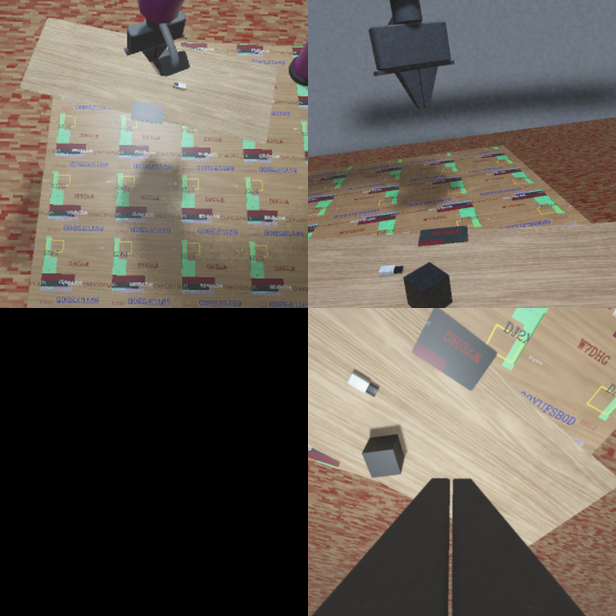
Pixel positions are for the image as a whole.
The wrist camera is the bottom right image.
How far into the scene is the block at <384, 456>, counting from the camera? In centimetres, please. Number only.
31.4
How far into the scene is the plug at <362, 384>, counting from the camera? In centimetres, please. Number only.
29.2
How far into the scene is the card at <453, 350>, counting from the camera? In centimetres, please. Number only.
28.5
How far into the scene is point <519, 532>, counting from the camera? In centimetres, please. Number only.
48.4
How far into the scene is point <389, 452>, counting from the camera? In centimetres, please. Number only.
31.2
How far into the scene is point <326, 454>, counting from the camera? In centimetres, please. Number only.
35.4
